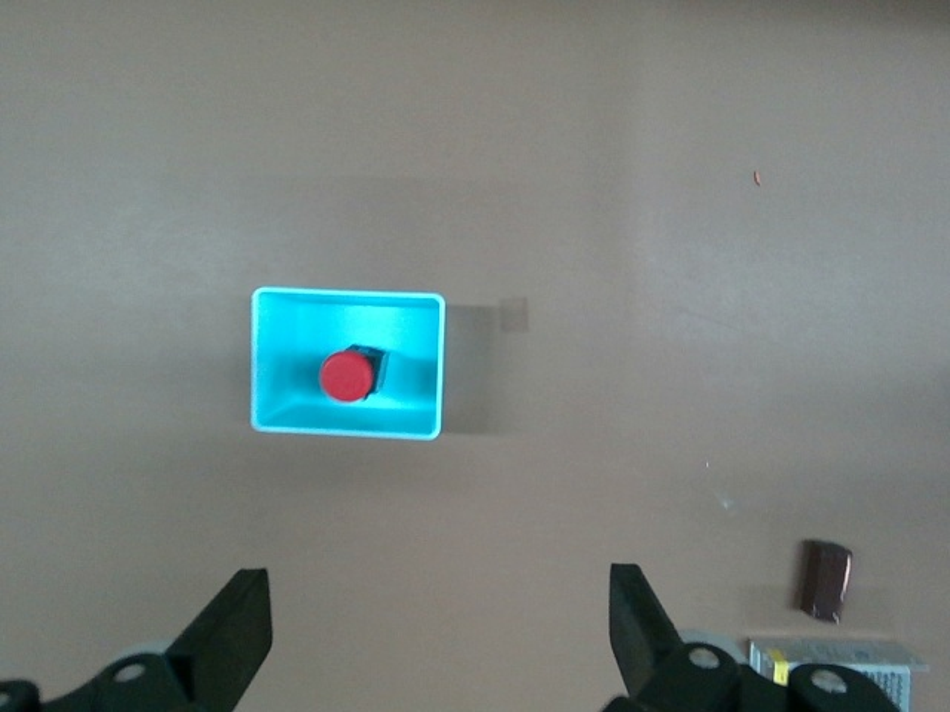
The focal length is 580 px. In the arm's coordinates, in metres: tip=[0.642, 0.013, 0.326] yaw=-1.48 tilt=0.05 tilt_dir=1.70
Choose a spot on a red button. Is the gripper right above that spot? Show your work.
Red button: pixel (348, 377)
Going straight down, the gripper lands at: (489, 399)
Gap right in the image: about -0.101 m
Gap up in the image: about 0.030 m
Image right, in the arm's axes = (cos(yaw), sin(yaw)) = (cos(-1.48), sin(-1.48)) = (0.091, -0.996)
Image up, in the arm's axes = (-sin(yaw), cos(yaw)) = (0.996, 0.091)
Move = gap right * image right + gap up * image up = -0.101 * (0.091, -0.996) + 0.030 * (0.996, 0.091) = (0.021, 0.103) m
Goal = tip + move = (0.642, 0.013) + (0.021, 0.103) = (0.663, 0.116) m
Distance to move = sqrt(0.021^2 + 0.103^2) = 0.105 m
Lined up (within 0.02 m)? 0.105 >= 0.02, so no
